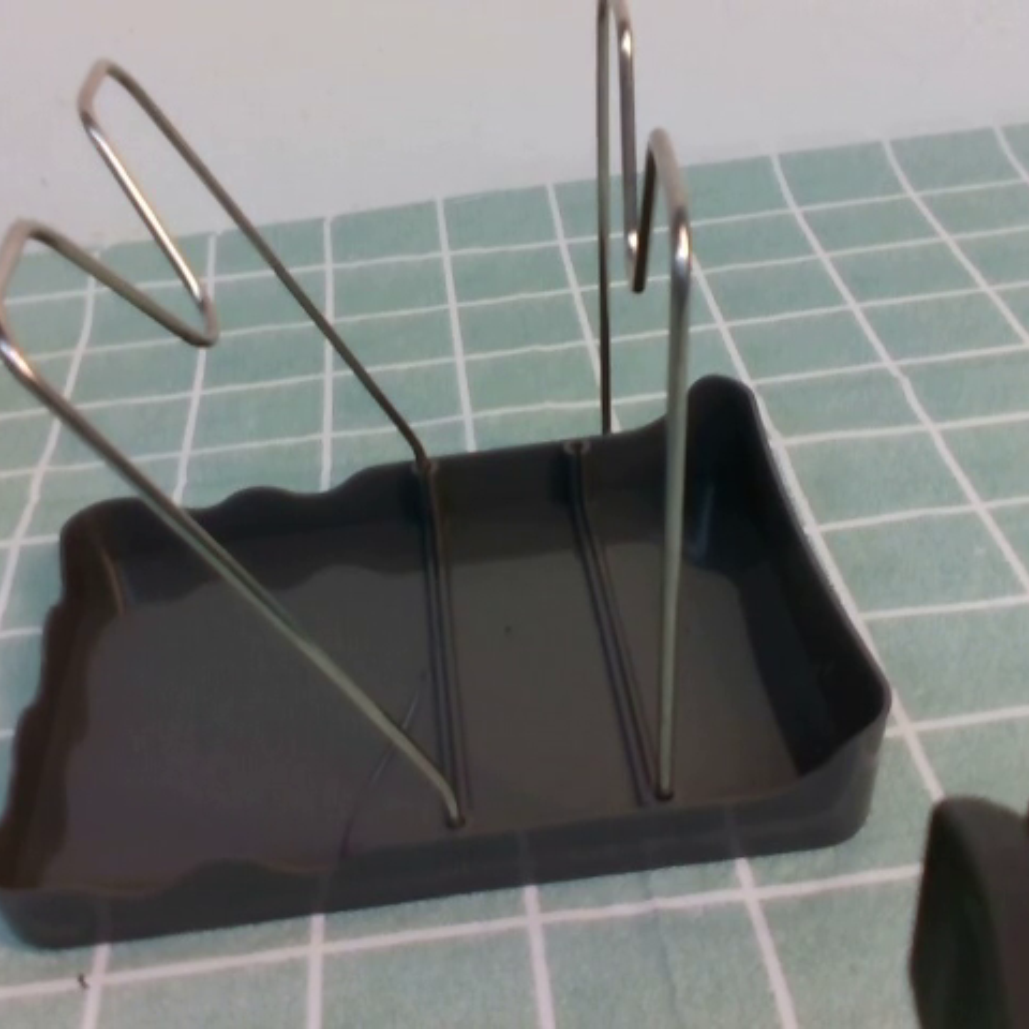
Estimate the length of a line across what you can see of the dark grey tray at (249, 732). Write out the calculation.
Real span ≈ 21.0 cm
Opposite edges: (27, 710), (839, 602)
Apparent span = √((839 - 27)² + (710 - 602)²) = 819 px
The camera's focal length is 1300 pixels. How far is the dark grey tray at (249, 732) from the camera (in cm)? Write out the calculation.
Distance = focal length × real span / apparent span = 1300 × 21.0 / 819 = 33.3 cm
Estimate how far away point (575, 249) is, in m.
0.538
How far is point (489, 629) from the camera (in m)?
0.370
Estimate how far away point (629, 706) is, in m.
0.346
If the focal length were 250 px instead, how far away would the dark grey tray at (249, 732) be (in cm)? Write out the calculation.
Distance = focal length × real span / apparent span = 250 × 21.0 / 819 = 6.4 cm
